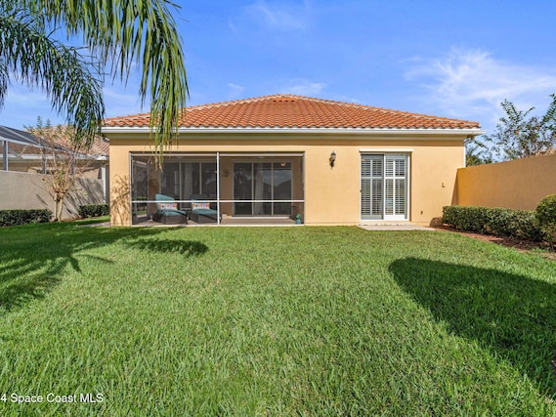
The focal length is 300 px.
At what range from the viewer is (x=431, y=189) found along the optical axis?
11384mm

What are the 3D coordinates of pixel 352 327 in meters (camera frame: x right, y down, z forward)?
(0.72, 1.16, 2.90)

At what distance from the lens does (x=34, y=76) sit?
5.10m

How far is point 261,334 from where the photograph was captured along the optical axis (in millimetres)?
2781

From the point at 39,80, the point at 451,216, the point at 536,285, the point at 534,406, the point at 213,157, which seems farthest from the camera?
the point at 213,157

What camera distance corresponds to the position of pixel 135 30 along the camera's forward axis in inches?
145

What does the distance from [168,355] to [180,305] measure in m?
1.12

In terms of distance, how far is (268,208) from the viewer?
581 inches

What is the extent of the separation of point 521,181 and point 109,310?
1079cm

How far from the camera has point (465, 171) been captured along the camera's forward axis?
1100 cm

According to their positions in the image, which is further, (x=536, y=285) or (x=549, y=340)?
(x=536, y=285)

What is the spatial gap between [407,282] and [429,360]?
2.00m

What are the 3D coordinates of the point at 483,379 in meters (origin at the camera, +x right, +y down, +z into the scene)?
(1.46, 1.21, 2.10)

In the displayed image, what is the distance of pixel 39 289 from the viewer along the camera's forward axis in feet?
13.3

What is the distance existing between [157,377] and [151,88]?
11.5 ft

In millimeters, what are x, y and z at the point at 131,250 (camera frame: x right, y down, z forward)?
(-3220, 923, 6651)

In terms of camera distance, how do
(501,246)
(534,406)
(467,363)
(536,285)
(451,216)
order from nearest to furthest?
(534,406) → (467,363) → (536,285) → (501,246) → (451,216)

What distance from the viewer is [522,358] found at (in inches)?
91.7

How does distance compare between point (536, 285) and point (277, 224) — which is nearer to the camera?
point (536, 285)

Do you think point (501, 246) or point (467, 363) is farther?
point (501, 246)

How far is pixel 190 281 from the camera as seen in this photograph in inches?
174

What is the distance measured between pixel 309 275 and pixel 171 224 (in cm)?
881

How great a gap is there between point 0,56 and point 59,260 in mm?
3463
